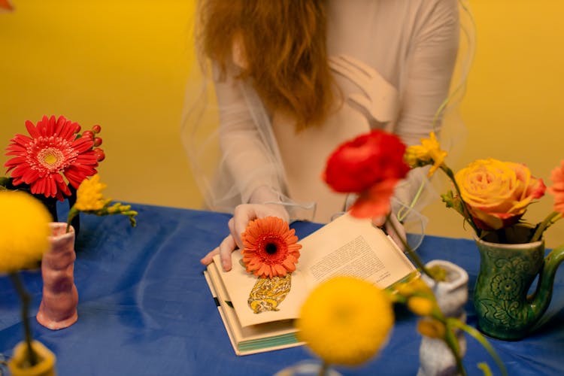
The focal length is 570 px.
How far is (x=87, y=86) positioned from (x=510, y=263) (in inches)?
79.7

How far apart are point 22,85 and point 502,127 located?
6.27 ft

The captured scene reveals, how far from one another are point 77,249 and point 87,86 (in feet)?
4.87

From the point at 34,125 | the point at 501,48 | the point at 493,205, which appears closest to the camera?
the point at 493,205

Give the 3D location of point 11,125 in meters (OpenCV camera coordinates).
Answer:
(-1.09, -0.25, 2.30)

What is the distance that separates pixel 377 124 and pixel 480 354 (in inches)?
28.7

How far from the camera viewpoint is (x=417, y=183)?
46.2 inches

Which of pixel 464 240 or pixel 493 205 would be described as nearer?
pixel 493 205

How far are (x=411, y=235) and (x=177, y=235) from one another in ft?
1.43

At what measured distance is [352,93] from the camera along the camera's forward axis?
1339mm

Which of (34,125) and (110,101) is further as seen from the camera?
(110,101)

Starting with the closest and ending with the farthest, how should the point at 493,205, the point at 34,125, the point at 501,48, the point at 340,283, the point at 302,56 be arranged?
1. the point at 340,283
2. the point at 493,205
3. the point at 34,125
4. the point at 302,56
5. the point at 501,48

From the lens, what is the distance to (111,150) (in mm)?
2330

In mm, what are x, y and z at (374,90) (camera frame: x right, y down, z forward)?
(214, -226, 1325)

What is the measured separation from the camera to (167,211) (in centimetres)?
116

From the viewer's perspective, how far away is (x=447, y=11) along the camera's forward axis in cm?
124

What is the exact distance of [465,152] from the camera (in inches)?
80.7

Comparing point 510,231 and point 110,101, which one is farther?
point 110,101

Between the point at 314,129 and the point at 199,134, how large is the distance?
0.29 m

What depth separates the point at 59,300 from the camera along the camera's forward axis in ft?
2.56

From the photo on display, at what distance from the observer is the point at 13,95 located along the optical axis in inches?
92.8

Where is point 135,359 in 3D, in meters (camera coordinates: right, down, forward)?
(-0.19, 0.22, 0.73)

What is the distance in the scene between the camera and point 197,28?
4.44ft
